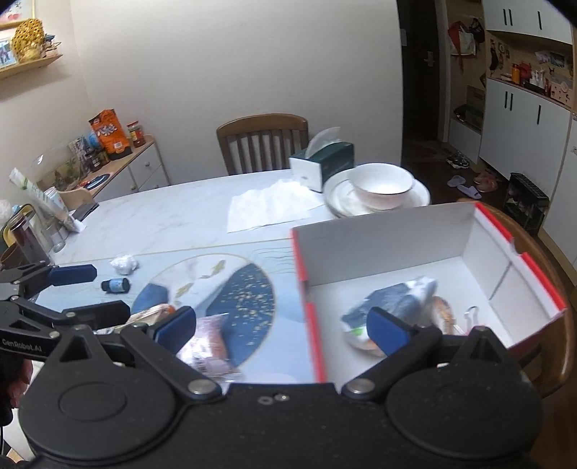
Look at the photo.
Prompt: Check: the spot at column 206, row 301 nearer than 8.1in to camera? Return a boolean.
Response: false

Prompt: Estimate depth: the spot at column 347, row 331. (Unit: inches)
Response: 11.2in

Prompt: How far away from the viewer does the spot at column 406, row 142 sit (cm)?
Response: 267.1cm

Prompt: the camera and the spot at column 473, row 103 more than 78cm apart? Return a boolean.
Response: true

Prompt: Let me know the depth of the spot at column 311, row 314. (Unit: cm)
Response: 22.5cm

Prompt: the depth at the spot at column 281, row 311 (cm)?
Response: 36.6cm

